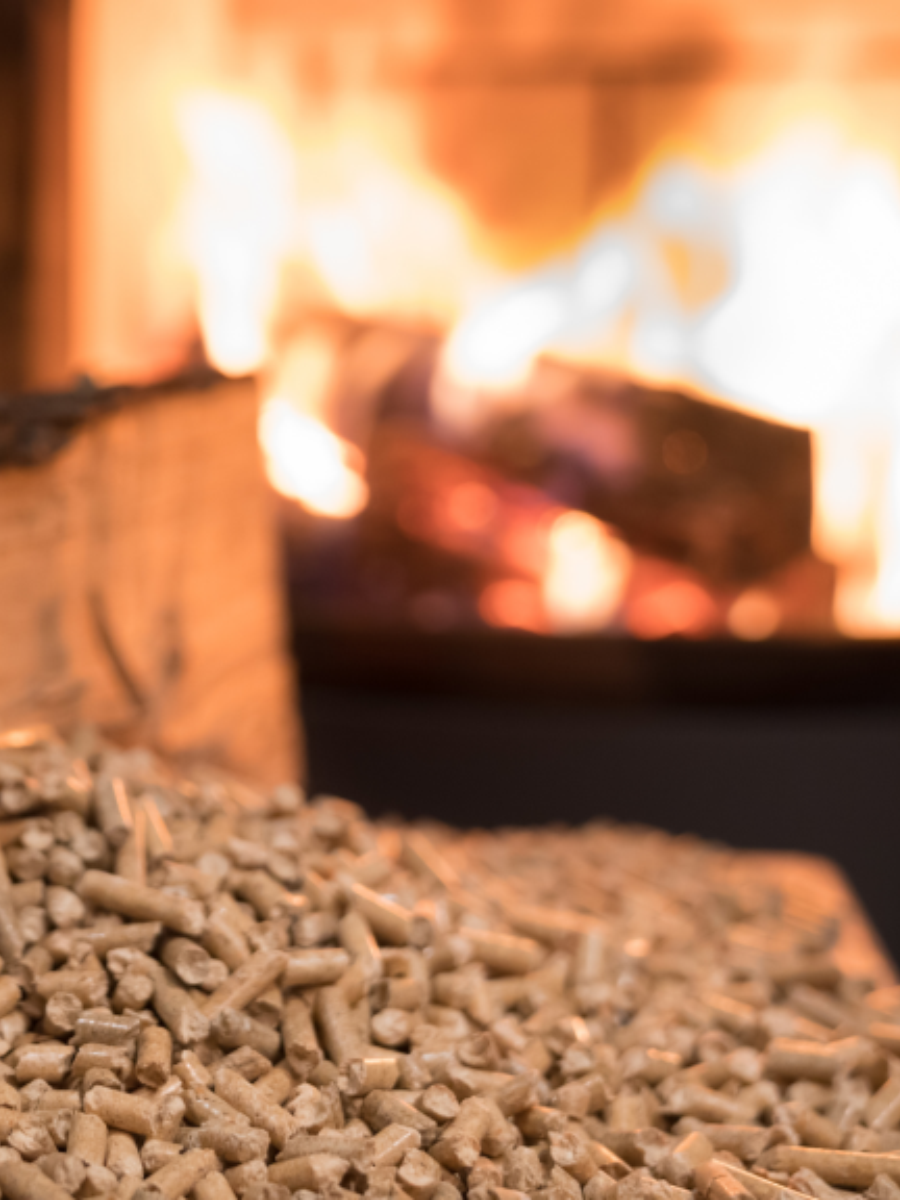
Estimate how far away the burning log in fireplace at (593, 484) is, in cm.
102.8
